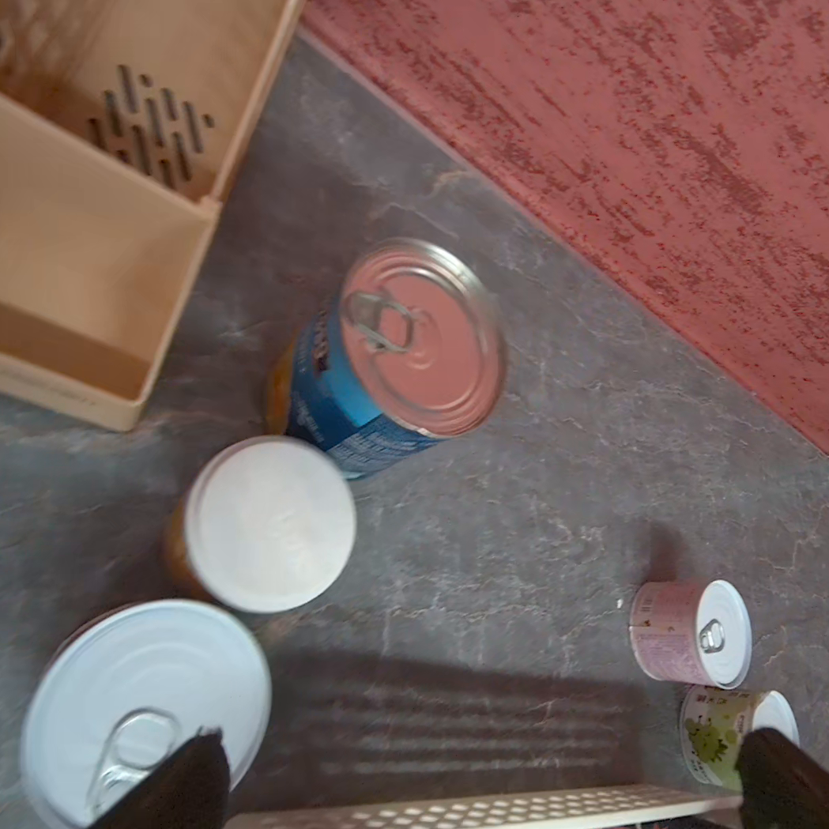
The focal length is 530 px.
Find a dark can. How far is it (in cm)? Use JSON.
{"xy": [386, 378], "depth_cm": 21.9}
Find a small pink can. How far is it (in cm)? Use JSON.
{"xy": [691, 623], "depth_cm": 39.7}
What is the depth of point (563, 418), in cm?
44.1
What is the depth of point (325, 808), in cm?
26.8
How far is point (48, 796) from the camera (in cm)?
17.0
